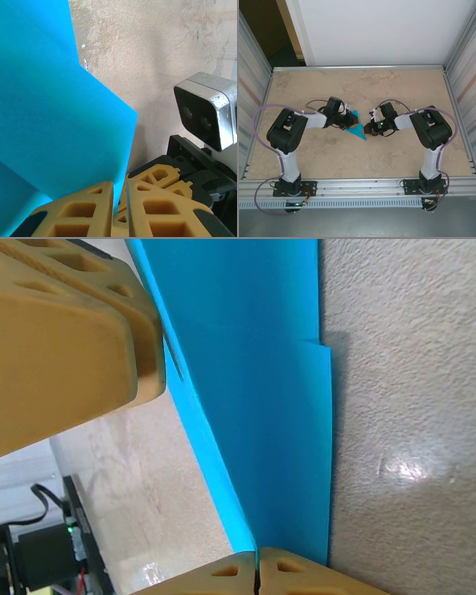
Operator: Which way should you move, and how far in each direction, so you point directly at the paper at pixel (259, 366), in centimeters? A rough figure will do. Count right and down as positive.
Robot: (+0, -5)
